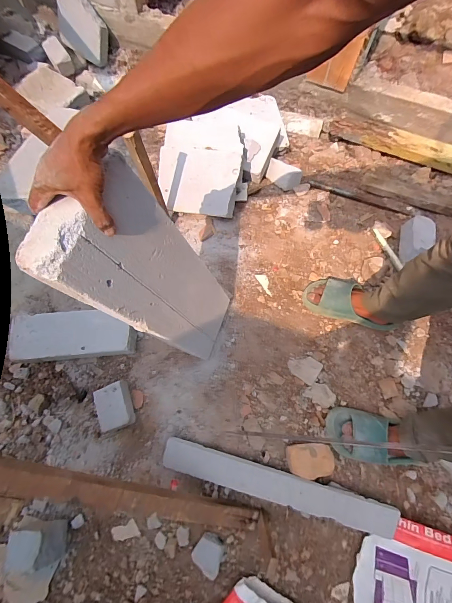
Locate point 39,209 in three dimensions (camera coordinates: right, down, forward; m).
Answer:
(-0.245, -0.120, 0.410)

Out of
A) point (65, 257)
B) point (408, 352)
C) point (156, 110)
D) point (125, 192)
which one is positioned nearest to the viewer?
point (156, 110)

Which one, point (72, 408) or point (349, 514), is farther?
point (72, 408)

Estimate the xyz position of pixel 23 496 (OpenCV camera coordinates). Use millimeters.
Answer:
(-325, 312, 500)

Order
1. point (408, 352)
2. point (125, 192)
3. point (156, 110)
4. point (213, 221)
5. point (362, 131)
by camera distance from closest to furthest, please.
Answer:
point (156, 110) → point (125, 192) → point (408, 352) → point (213, 221) → point (362, 131)

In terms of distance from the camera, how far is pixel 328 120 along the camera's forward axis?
133.0 cm

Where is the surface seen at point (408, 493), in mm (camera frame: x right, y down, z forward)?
(481, 507, 824)

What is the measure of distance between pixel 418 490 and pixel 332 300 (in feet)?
1.806

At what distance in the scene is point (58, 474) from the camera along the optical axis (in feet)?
1.767

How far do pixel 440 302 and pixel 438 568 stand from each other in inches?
24.69

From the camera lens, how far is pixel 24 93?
4.303ft

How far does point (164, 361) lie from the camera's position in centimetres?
91.3

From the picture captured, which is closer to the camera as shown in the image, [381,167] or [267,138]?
[267,138]

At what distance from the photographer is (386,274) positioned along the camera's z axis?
104.6cm

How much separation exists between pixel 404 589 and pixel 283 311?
2.422ft

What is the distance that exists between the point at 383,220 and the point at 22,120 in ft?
3.774

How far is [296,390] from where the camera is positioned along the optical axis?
0.908m

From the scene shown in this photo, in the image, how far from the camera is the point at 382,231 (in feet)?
3.639

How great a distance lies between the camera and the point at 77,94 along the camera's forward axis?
1.278 m

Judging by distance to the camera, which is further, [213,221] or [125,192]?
[213,221]

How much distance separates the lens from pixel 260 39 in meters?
0.242

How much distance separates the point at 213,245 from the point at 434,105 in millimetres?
1045

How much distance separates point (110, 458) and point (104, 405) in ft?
0.525
